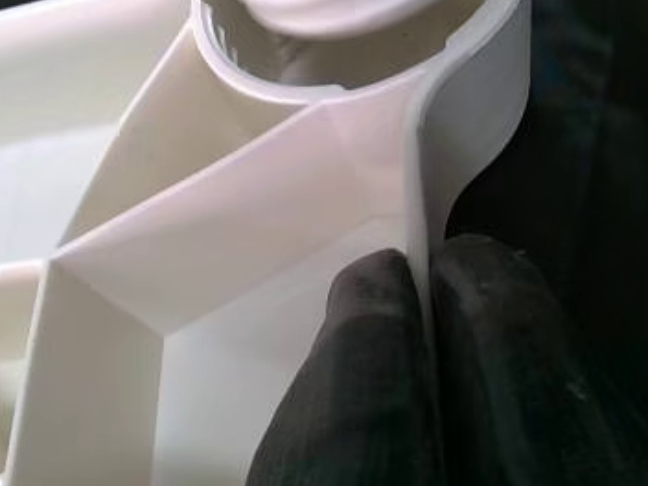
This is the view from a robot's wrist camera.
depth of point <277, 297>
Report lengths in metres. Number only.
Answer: 0.143
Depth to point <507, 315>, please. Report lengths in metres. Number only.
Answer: 0.069
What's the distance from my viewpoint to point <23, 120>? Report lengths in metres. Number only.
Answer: 0.192
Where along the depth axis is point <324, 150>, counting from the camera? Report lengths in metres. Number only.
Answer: 0.121
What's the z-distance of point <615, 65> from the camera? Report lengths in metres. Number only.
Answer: 0.147
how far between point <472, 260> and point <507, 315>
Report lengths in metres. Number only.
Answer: 0.012
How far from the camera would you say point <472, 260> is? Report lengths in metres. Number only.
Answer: 0.080
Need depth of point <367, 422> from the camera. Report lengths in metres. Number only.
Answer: 0.061
